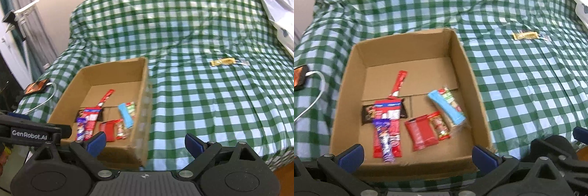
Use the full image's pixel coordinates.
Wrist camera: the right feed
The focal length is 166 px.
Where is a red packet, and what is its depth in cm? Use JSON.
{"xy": [421, 132], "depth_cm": 35.3}
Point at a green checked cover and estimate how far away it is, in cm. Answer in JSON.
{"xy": [524, 81], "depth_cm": 43.2}
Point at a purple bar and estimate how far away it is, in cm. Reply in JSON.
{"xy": [385, 137], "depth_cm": 32.9}
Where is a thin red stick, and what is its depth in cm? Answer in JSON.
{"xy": [399, 83], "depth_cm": 44.6}
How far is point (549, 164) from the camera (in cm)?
7.0
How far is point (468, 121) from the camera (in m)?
0.357
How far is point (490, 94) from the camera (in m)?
0.427
